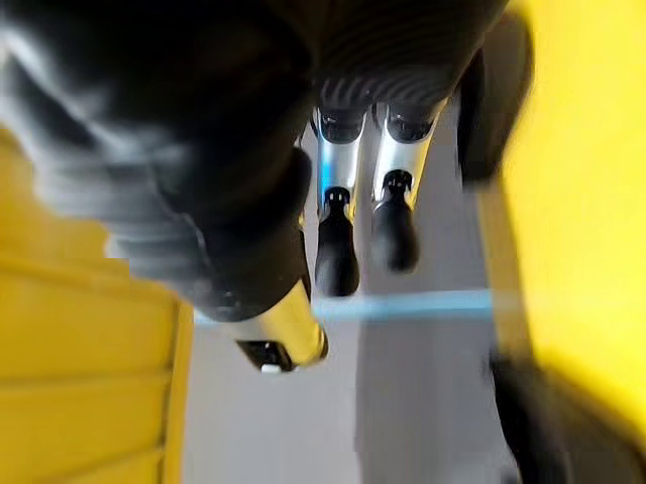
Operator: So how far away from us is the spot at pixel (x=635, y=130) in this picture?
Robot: around 13.8 centimeters
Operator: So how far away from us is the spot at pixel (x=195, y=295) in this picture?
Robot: around 7.8 centimeters
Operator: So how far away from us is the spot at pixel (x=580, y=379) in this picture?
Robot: around 13.7 centimeters
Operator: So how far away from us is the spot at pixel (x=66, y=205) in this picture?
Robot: around 5.7 centimeters
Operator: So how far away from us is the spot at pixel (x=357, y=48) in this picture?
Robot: around 6.5 centimeters
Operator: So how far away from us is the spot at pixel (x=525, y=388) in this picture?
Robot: around 15.3 centimeters
